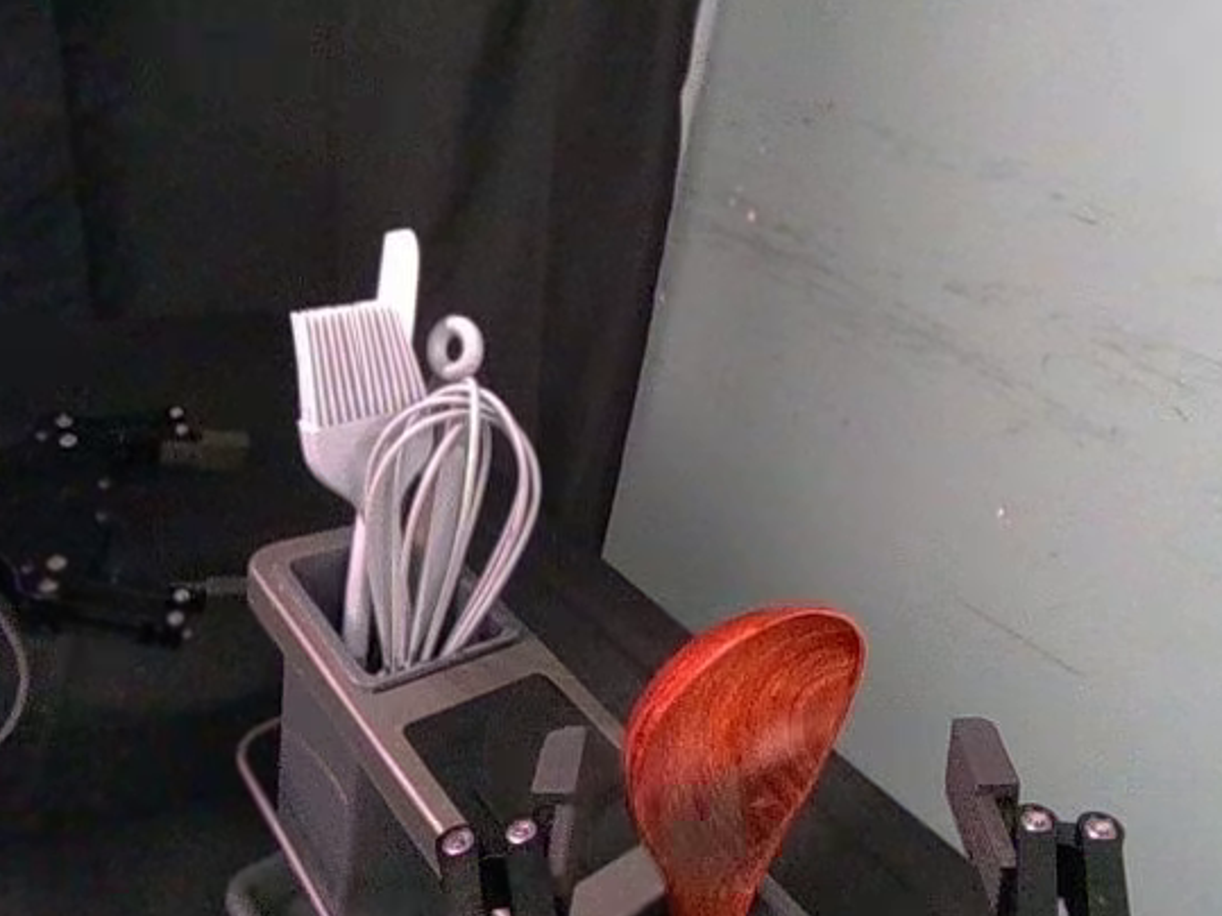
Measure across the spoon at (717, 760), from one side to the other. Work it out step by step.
True span ~ 6.3 cm
Edges: (662, 869), (796, 606)
Span in the image = sqrt((796 - 662)**2 + (869 - 606)**2) = 295 px
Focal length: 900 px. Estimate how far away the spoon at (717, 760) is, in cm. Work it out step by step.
Distance = focal length * true span / span in the image = 900 * 6.3 / 295 = 19.2 cm
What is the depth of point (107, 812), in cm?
35.7
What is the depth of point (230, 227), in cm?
73.8
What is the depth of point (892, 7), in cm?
71.1
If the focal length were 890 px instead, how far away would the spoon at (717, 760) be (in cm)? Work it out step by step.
Distance = focal length * true span / span in the image = 890 * 6.3 / 295 = 19.0 cm
